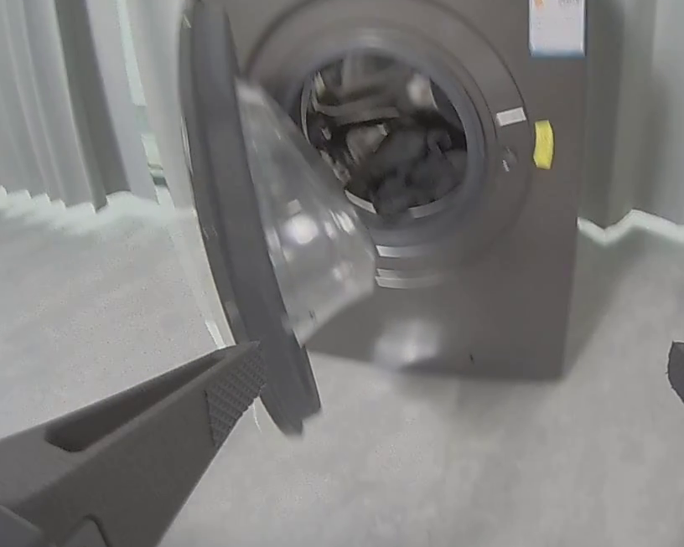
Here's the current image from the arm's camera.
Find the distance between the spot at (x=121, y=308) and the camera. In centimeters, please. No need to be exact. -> 120 centimeters
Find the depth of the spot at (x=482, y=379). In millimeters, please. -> 830 millimeters
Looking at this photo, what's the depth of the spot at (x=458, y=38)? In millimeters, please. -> 470 millimeters
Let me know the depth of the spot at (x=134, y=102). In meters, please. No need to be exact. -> 1.38 meters
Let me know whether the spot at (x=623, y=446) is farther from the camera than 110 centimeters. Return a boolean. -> False
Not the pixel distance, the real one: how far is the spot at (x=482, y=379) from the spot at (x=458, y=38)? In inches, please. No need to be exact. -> 25 inches
